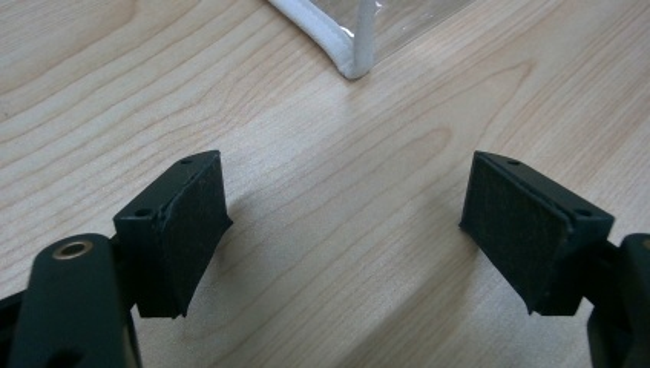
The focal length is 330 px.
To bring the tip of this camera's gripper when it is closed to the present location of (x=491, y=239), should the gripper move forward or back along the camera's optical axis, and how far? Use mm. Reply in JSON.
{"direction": "back", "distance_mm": 21}

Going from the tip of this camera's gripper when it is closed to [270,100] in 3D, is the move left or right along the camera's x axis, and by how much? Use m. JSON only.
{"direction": "left", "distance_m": 0.026}

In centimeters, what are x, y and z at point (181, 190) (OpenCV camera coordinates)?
(-3.2, 0.1, 7.5)

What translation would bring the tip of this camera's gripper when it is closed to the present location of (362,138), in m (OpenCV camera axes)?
(0.009, -0.012, 0.015)

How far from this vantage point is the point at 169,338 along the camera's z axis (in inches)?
3.76

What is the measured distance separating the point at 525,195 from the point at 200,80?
0.390ft

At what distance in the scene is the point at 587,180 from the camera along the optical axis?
118mm

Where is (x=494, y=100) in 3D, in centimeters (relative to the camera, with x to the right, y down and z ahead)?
(6.7, -3.3, 13.1)

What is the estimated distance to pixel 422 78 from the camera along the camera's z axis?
0.440 ft

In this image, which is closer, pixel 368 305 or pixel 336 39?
pixel 368 305

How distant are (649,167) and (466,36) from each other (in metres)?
0.084

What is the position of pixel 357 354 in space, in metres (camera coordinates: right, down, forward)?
(0.009, 0.049, 0.095)

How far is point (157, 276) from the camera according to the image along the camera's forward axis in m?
0.069

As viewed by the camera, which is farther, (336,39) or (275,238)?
(336,39)

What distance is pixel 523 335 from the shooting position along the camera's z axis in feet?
0.320

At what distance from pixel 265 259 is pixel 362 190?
3.9 cm

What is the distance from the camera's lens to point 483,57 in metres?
0.139

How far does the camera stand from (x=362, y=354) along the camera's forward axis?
0.095 metres

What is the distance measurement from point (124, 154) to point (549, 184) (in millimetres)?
130

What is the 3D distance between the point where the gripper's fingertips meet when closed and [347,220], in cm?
1.7

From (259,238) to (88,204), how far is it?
2.34 inches

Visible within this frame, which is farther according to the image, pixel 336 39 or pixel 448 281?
pixel 336 39

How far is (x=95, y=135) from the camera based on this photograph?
0.121 metres

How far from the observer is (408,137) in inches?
4.87

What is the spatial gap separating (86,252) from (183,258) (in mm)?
18
